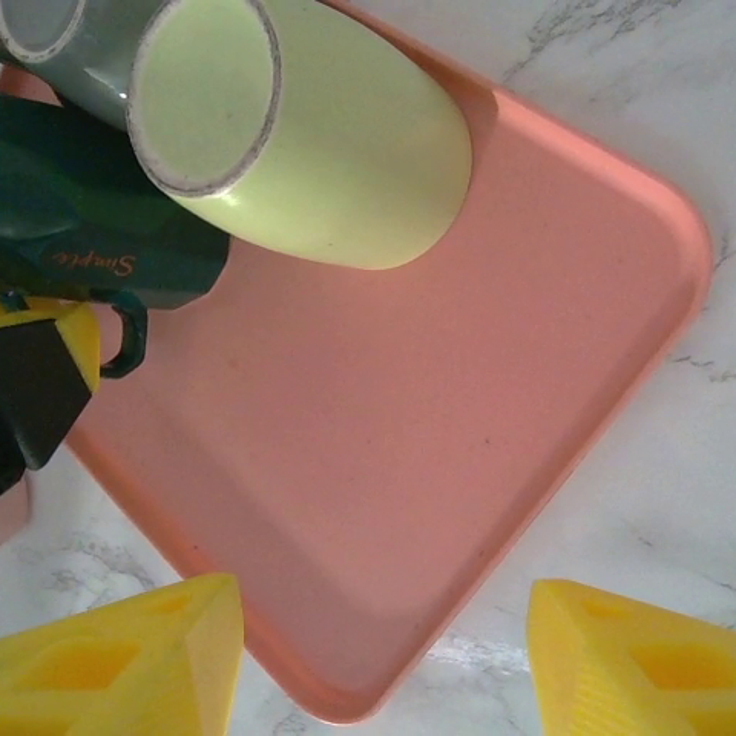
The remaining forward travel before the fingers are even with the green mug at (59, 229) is 15 centimeters.
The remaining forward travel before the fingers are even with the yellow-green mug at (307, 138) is 10 centimeters.
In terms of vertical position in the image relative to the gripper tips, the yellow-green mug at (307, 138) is further up.
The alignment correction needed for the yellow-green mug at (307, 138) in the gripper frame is 2 centimeters to the left and 6 centimeters up.
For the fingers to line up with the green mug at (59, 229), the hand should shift 12 centimeters to the left.
